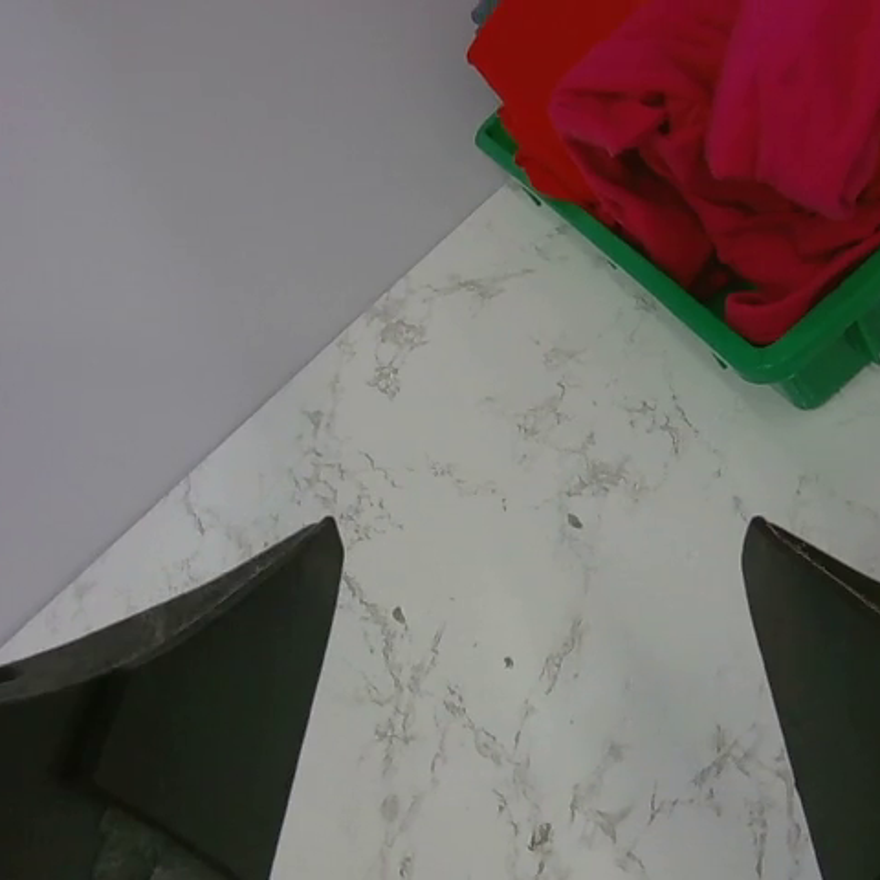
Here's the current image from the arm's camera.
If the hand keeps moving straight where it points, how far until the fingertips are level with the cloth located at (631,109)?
I'd say 0.22 m.
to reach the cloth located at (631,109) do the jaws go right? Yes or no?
Yes
